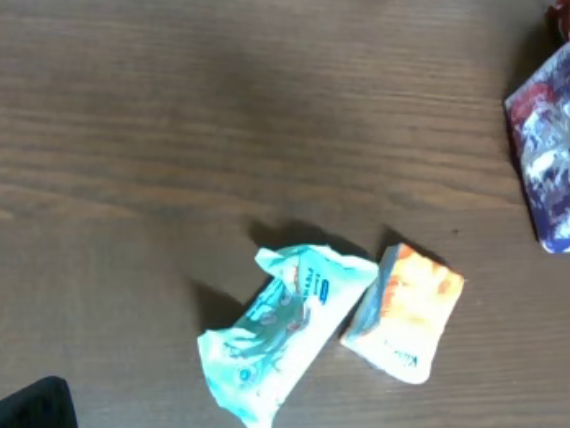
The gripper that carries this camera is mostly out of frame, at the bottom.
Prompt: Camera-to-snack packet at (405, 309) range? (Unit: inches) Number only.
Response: 12.7

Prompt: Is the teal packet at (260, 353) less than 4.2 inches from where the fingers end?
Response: no

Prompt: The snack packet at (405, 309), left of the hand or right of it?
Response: right

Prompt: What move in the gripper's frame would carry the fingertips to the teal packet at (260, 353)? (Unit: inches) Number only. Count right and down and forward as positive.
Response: -1.4, 4.9, 6.4

